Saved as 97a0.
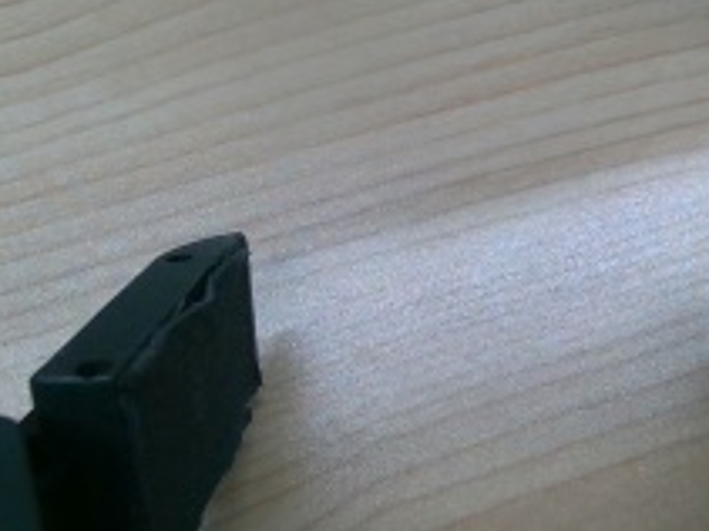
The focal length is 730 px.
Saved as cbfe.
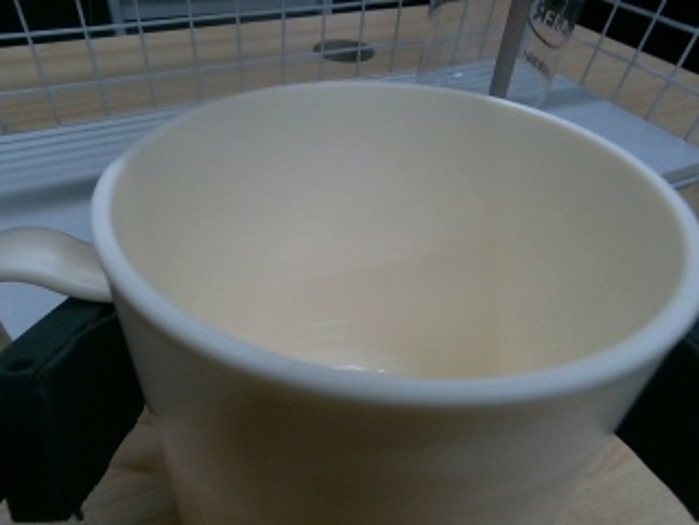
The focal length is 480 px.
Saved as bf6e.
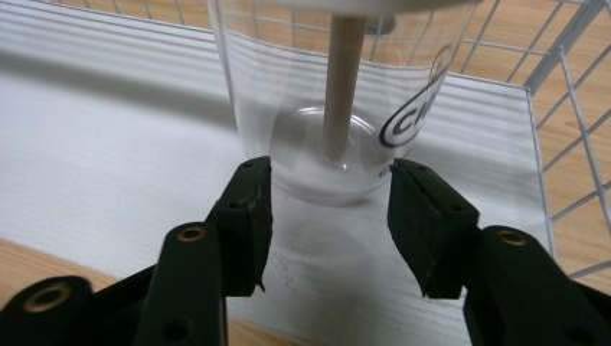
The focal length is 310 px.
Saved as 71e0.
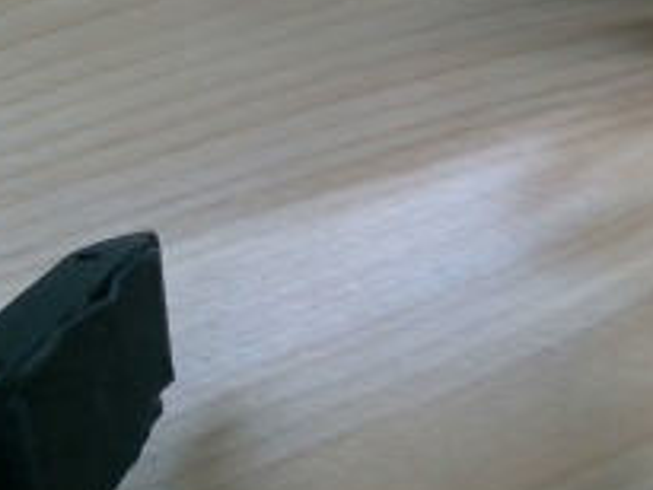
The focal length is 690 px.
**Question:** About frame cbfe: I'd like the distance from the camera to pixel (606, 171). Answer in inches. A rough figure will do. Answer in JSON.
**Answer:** {"answer_in": 3}

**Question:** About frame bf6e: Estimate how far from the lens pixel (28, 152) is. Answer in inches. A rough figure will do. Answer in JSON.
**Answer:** {"answer_in": 6}

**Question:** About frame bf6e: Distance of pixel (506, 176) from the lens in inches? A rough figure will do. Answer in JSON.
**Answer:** {"answer_in": 5}

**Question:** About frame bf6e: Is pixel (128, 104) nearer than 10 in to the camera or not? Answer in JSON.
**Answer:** {"answer": true}

